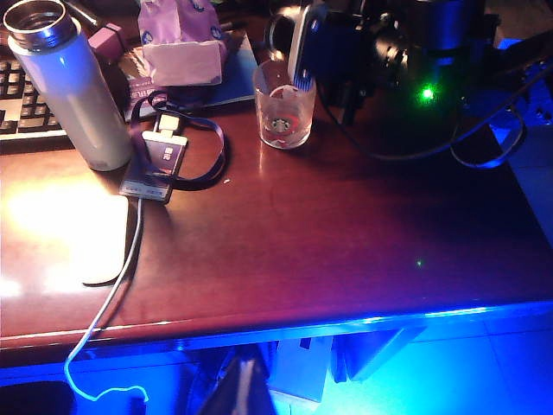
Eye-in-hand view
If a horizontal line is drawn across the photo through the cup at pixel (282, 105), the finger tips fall below it.
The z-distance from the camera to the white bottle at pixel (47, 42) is 357mm.
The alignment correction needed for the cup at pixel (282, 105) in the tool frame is 4mm to the right and 40mm down.
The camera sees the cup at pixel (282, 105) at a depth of 468mm.
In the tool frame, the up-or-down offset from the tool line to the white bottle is 38mm up.
